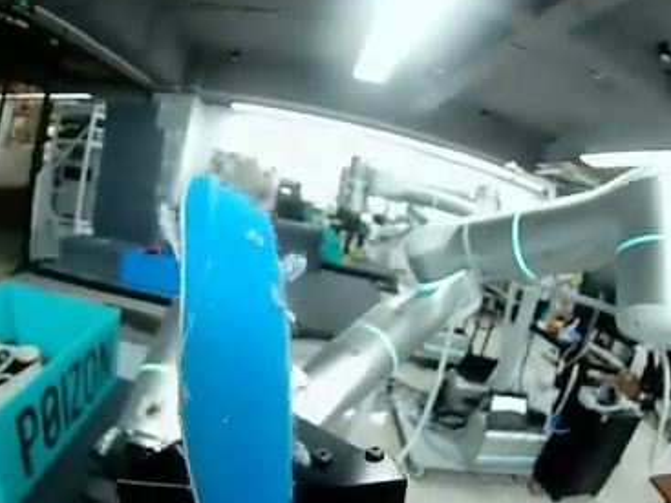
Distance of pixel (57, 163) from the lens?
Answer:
roughly 3228 millimeters
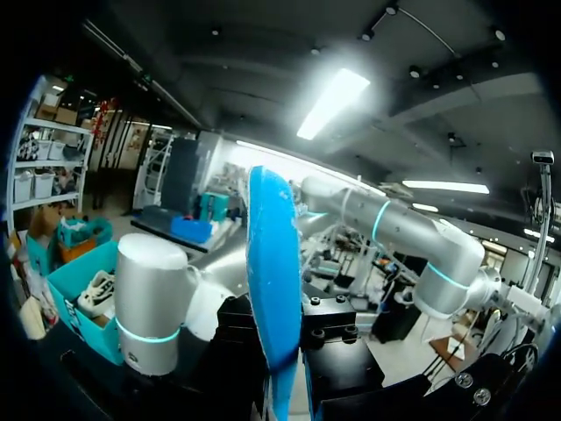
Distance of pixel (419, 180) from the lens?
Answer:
roughly 3428 millimeters
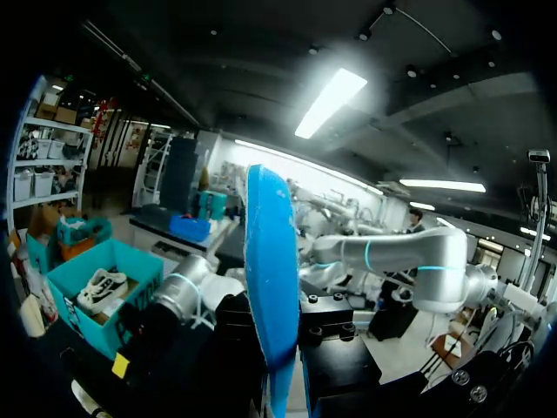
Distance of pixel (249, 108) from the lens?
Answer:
roughly 3473 millimeters
